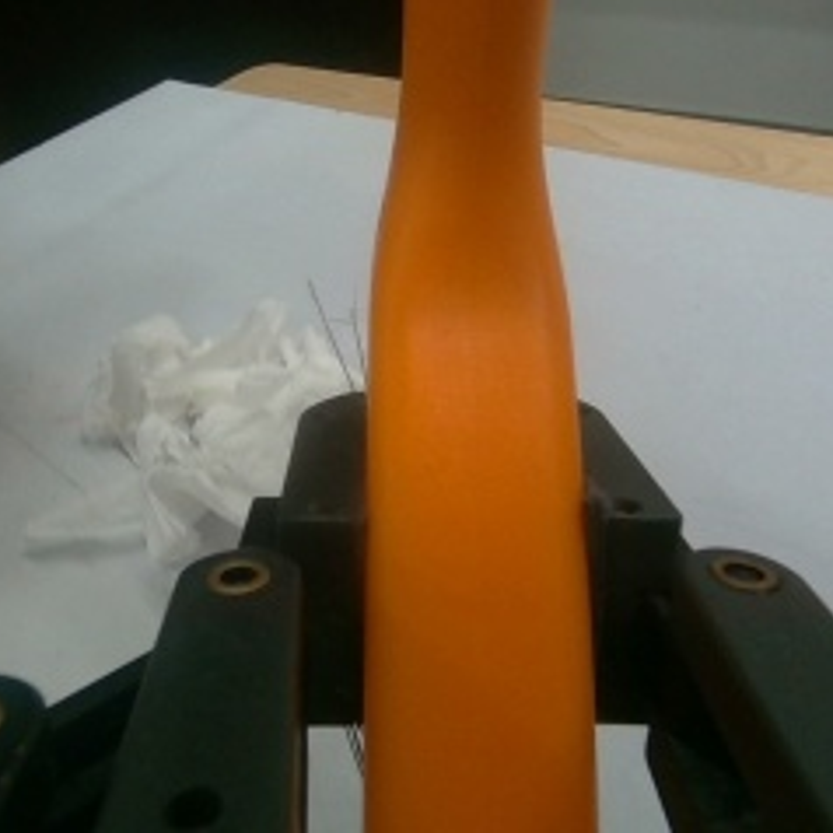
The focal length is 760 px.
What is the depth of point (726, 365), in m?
0.271
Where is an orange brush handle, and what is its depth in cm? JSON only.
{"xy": [477, 719], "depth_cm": 6.9}
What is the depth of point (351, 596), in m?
0.078
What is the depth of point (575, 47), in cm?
175.3
